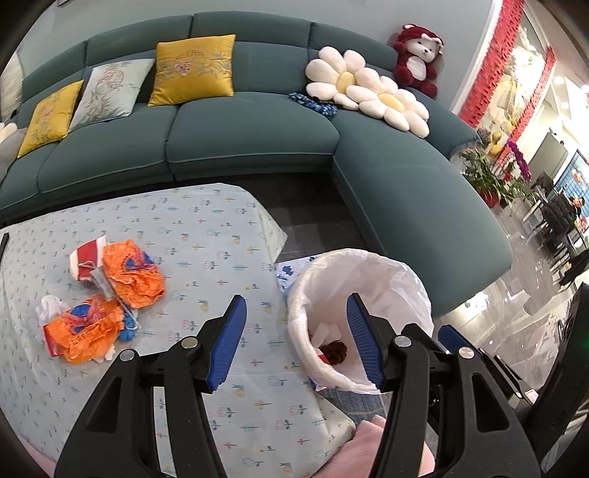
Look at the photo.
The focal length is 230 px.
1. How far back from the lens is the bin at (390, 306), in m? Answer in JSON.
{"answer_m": 0.413}
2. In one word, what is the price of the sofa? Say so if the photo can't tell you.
Unknown
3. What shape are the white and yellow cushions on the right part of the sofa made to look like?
They are shaped like daisy flowers with white petals and yellow centres.
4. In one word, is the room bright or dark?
Bright
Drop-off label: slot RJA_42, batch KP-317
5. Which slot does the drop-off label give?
Slot RJA_42
